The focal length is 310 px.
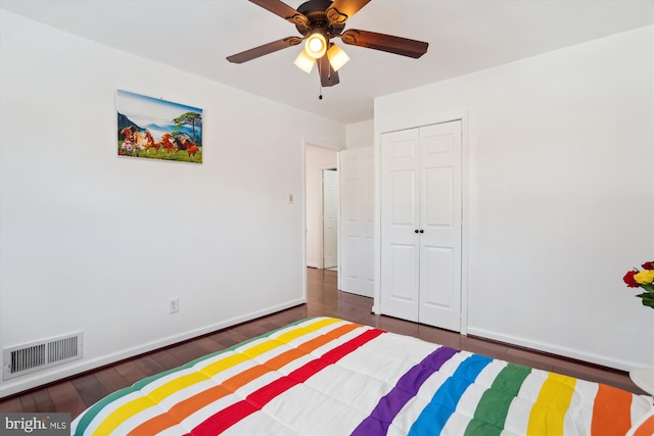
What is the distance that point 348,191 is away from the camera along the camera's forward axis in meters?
4.57

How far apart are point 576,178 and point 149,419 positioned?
3.16 m

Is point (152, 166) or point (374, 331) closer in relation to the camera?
point (374, 331)

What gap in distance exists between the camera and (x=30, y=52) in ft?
6.97

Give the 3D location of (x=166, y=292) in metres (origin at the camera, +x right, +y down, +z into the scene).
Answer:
(-1.46, 0.68, 2.81)

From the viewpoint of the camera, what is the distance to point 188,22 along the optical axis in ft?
7.05

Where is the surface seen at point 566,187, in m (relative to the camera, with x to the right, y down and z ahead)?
(1.98, -0.25, 2.57)

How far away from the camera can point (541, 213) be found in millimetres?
2678

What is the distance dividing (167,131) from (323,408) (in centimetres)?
266

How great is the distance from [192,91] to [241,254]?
1.71 metres

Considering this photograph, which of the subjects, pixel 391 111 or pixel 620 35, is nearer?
pixel 620 35

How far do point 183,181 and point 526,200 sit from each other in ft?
10.3

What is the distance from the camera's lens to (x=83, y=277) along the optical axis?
7.72 ft

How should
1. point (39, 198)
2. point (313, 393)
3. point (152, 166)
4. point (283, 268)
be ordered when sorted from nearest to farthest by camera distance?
1. point (313, 393)
2. point (39, 198)
3. point (152, 166)
4. point (283, 268)

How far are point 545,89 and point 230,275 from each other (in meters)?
3.41

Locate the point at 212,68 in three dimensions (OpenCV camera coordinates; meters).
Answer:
(-1.06, -1.37, 2.86)

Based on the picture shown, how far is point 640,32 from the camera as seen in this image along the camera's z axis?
7.48ft

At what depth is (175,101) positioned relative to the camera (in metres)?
2.85

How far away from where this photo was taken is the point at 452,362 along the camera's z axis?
1.36 meters

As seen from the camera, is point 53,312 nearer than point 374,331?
No

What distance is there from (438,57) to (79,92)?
113 inches

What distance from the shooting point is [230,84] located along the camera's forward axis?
321 cm

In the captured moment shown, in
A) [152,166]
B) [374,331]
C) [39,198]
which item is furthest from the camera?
[152,166]
